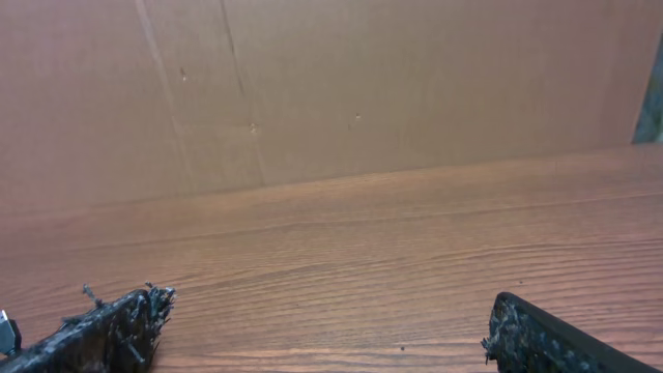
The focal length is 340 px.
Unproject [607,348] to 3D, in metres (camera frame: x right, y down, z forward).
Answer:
(0.053, 0.031, 0.064)

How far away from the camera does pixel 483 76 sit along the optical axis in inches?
21.77

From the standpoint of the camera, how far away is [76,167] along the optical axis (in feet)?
2.201

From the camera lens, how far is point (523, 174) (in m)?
0.540

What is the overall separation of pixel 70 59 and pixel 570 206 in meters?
0.821

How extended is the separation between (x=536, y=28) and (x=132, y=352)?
2.098 ft

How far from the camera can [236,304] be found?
1.215ft

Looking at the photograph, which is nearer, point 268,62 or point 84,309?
point 84,309

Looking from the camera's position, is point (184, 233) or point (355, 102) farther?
point (355, 102)

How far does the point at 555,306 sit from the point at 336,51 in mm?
456

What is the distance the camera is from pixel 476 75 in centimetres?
55.4

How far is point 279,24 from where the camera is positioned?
0.539 metres

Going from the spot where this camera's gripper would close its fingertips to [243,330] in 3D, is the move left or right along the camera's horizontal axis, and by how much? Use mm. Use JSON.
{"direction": "left", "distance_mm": 85}

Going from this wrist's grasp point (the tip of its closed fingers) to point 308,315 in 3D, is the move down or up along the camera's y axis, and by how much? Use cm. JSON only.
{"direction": "down", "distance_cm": 9.8}

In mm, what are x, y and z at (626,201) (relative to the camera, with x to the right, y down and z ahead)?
(388, 22, 434)

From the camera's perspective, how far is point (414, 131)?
600 mm

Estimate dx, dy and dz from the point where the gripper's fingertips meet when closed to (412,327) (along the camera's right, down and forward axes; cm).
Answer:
(7.7, 9.6, 21.2)

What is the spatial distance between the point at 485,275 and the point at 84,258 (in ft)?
1.850

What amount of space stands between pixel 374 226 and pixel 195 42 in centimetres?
42.1

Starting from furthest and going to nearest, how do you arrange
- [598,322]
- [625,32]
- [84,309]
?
[625,32] > [84,309] > [598,322]

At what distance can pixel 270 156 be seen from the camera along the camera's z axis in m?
0.636

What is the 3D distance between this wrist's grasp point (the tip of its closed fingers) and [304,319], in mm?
262

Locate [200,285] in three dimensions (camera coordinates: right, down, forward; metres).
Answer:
(-0.157, 0.123, 0.410)

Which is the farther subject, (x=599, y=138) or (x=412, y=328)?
(x=599, y=138)

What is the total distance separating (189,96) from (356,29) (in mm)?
314

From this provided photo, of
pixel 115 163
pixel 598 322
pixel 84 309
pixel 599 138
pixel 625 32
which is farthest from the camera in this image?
pixel 115 163

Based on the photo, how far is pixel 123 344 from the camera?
7.7 centimetres
